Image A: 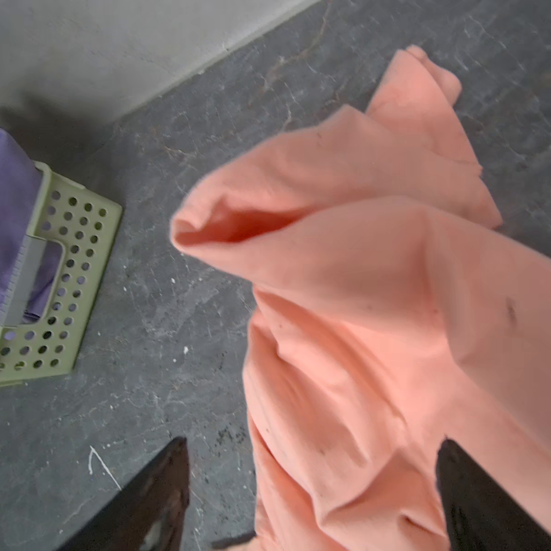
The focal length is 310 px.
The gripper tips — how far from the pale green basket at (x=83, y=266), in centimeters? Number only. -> 36.7
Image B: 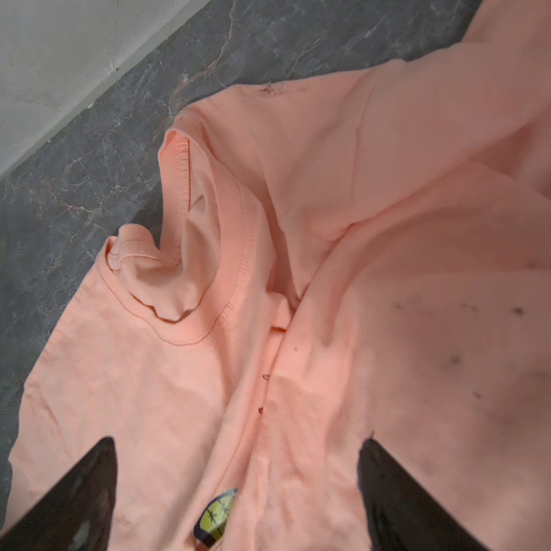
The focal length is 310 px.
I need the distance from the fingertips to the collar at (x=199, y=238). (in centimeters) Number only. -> 14.9
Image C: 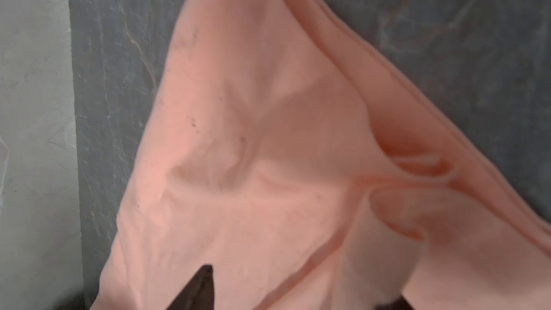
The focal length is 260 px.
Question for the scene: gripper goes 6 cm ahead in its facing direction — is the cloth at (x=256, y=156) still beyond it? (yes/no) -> no
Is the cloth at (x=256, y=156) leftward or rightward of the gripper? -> left
